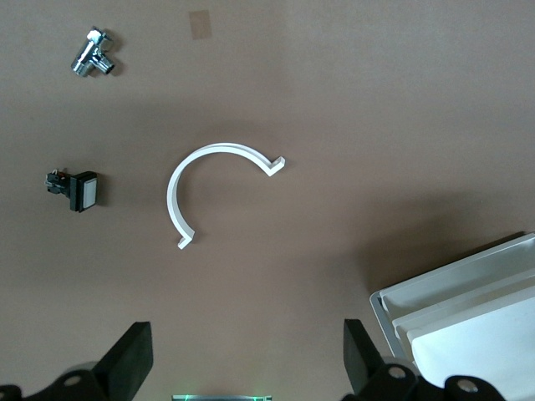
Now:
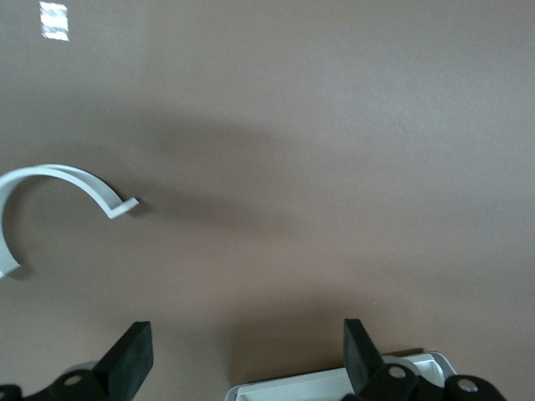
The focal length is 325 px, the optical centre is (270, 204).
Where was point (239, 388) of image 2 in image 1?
[379, 292]
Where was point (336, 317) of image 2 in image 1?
[449, 220]
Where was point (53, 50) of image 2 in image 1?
[202, 50]
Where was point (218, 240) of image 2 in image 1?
[350, 177]
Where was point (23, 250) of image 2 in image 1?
[196, 219]
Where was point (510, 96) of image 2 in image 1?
out of view
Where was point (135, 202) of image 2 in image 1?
[283, 160]
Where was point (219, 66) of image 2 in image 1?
[338, 32]
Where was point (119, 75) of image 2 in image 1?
[258, 58]
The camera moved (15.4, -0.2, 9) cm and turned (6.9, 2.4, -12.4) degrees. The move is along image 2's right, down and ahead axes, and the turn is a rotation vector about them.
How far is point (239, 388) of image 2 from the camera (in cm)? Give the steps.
Match in image 1: (379, 292)
Lens distortion: small
Corrected for the turn = (379, 292) rotated by (-6.9, -2.4, 12.4) degrees = (342, 355)
Shift in x = 342 - 239 = 103 px
Pixels from centre = 342 - 270 = 72 px
Depth = (focal length * move right - pixels from centre * move ahead) / shift = (325 * 15.4 - 72 * 9) / 103 = (5005 - 648) / 103 = 4357 / 103 = 42.3 cm
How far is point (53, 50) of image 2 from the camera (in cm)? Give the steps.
Match in image 1: (202, 50)
Lens distortion: small
Corrected for the turn = (202, 50) rotated by (-6.9, -2.4, 12.4) degrees = (221, 83)
Shift in x = 221 - 53 = 168 px
Pixels from centre = 221 - 270 = -49 px
Depth = (focal length * move right - pixels from centre * move ahead) / shift = (325 * 15.4 - (-49) * 9) / 168 = (5005 - (-441)) / 168 = 5446 / 168 = 32.4 cm
